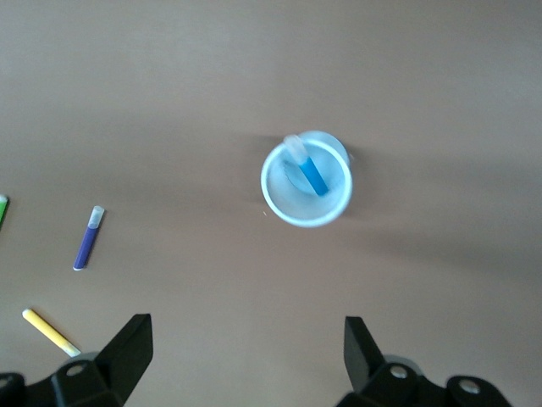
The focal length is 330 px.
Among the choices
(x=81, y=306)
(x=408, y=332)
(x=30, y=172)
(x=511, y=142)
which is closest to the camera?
(x=511, y=142)

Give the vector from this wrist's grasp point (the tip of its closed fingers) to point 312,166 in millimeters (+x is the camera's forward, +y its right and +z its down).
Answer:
(171, 51, -99)

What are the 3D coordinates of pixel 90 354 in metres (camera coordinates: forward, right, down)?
(0.624, -0.351, 0.288)

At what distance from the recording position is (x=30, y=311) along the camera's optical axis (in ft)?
2.034

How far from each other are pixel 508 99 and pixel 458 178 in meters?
0.095

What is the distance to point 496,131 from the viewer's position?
357 millimetres

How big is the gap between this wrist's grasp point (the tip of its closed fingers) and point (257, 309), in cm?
35.4

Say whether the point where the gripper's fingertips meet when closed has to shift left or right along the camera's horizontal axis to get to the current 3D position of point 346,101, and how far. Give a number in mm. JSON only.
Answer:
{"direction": "right", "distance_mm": 97}

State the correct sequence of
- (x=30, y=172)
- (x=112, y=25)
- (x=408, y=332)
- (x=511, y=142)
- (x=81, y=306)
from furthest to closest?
1. (x=81, y=306)
2. (x=30, y=172)
3. (x=408, y=332)
4. (x=112, y=25)
5. (x=511, y=142)

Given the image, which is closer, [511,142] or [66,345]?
[511,142]

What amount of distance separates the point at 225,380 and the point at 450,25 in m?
0.601

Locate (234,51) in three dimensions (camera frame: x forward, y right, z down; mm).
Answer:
(395, -47, -186)

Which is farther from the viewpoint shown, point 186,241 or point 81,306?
point 81,306

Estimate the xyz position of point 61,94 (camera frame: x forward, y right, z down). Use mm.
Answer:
(468, -305, -159)

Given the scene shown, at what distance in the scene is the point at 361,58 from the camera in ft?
1.201

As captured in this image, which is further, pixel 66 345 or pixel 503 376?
pixel 66 345

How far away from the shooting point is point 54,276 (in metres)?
0.582

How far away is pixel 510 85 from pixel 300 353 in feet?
1.463

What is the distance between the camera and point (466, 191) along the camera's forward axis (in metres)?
0.384

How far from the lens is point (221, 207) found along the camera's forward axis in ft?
1.521

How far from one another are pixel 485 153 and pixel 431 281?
0.561ft

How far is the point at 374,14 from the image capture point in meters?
0.350

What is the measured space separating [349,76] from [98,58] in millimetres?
333

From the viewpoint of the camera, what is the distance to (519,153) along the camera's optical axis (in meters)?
0.359

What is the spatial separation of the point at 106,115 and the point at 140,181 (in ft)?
0.338

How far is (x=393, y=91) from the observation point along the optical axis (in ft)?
1.210

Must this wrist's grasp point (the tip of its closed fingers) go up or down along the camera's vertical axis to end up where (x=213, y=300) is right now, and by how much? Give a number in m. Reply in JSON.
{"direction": "down", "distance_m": 0.091}
